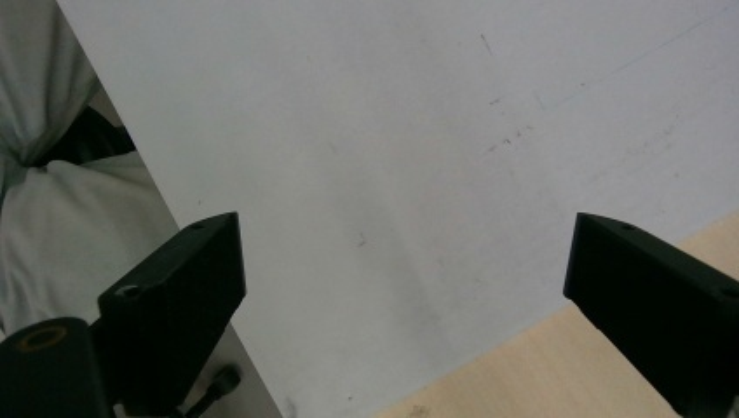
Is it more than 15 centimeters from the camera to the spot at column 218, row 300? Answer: no
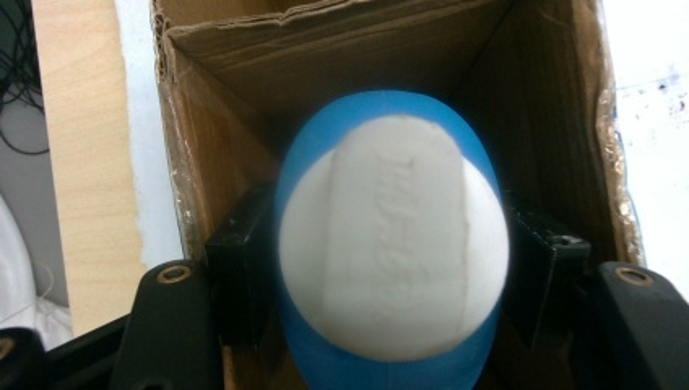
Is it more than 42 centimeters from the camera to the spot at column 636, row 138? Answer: no
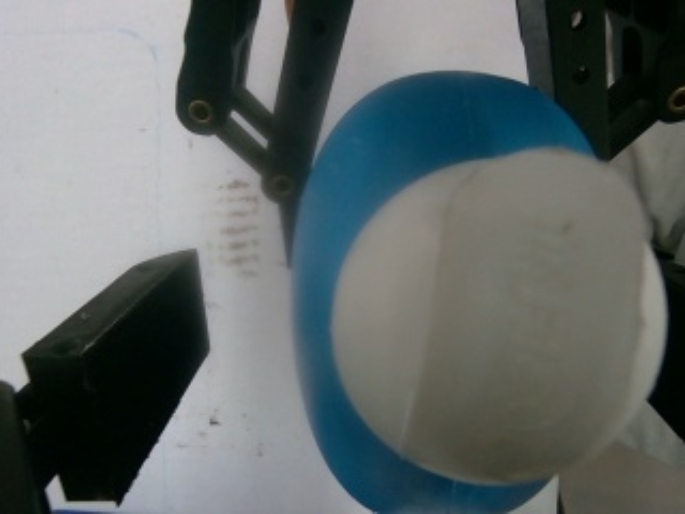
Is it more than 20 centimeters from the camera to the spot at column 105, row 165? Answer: yes
